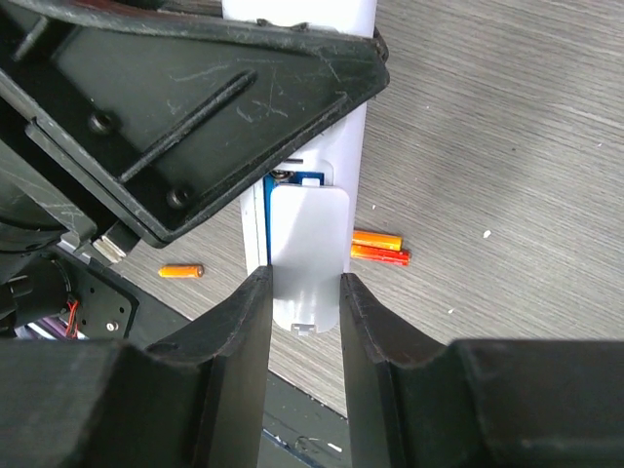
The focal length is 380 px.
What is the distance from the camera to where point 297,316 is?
0.150 meters

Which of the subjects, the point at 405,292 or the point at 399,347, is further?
the point at 405,292

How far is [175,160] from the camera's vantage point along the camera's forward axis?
115 mm

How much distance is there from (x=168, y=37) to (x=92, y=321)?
37.5cm

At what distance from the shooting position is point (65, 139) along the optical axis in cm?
10.0

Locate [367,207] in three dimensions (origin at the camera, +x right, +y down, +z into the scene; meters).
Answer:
(0.040, -0.020, 0.284)

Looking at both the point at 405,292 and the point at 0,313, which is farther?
the point at 0,313

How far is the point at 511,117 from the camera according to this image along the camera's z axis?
24.4 cm

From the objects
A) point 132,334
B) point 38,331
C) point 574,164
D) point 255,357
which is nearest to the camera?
point 255,357

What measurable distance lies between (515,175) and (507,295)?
3.26 inches

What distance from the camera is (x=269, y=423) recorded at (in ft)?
1.143

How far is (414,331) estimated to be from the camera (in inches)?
3.45

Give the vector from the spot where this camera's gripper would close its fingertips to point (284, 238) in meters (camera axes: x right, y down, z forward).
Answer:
(-0.008, -0.016, -0.014)

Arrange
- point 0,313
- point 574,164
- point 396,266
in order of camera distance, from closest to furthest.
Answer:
point 574,164
point 396,266
point 0,313

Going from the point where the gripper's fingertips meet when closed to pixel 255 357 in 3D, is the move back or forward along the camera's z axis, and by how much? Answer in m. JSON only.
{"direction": "back", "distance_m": 0.057}

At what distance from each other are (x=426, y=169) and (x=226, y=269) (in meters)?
0.185

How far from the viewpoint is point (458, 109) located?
253mm

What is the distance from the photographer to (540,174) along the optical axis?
0.244 meters

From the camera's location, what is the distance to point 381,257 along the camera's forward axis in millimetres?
279

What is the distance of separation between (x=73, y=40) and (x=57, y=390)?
0.337 ft

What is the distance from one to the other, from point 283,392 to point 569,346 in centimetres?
33.4

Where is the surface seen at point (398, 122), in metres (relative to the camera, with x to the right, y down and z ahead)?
(0.059, -0.078, 0.267)

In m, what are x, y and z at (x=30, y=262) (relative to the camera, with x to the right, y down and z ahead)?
(-0.271, 0.028, 0.362)

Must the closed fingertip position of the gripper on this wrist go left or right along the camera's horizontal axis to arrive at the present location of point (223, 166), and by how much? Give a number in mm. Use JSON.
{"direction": "left", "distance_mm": 24}

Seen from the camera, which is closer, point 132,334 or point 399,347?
point 399,347

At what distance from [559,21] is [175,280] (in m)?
0.348

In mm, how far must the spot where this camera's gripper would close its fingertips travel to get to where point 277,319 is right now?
20
